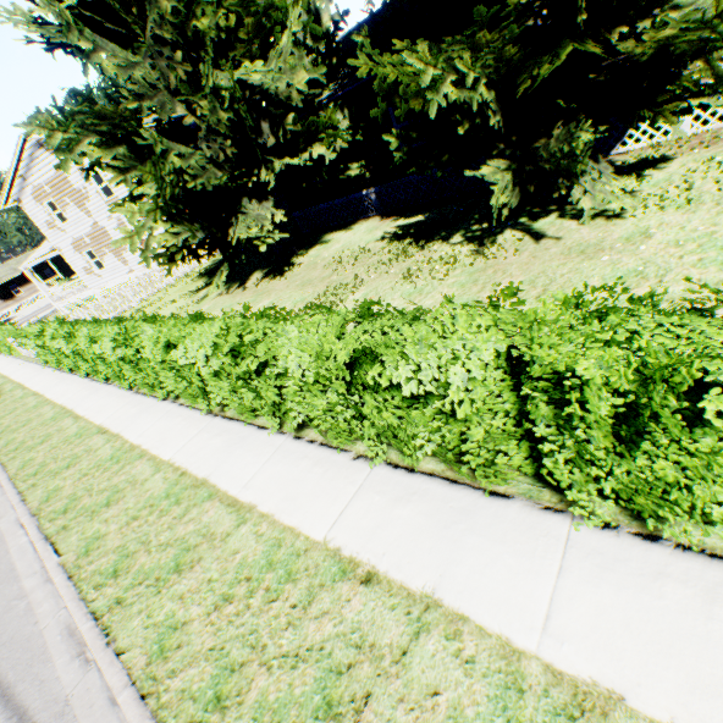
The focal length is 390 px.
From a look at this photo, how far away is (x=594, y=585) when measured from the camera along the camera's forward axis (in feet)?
9.65

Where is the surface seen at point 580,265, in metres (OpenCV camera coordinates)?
(3.88, -1.70, 6.90)

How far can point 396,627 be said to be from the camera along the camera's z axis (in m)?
3.25

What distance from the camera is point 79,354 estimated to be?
11571 mm

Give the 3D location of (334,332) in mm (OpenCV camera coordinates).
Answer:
(-307, -323, 4390)

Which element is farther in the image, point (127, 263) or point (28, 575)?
point (127, 263)

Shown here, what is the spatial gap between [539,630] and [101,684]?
4365 millimetres

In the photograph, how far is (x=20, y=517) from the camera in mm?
7609

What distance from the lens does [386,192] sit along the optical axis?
1584 centimetres

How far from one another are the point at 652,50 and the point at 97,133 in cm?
1376

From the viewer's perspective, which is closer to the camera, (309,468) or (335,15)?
(309,468)

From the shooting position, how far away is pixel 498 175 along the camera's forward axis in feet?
25.1

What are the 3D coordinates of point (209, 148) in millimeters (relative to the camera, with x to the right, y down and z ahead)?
(-5497, -7712, 14200)

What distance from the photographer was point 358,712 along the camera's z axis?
9.47 feet

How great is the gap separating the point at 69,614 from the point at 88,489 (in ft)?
8.78

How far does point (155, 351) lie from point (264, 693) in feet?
19.4

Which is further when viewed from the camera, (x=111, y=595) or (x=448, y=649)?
(x=111, y=595)

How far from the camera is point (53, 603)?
5287mm

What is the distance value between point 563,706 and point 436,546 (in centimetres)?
141

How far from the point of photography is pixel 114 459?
25.3 feet

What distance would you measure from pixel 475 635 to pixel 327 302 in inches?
333

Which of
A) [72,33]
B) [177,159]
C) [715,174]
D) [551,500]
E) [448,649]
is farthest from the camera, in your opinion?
[177,159]

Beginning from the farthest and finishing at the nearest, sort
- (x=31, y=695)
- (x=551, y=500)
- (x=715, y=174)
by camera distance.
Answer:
(x=715, y=174), (x=31, y=695), (x=551, y=500)
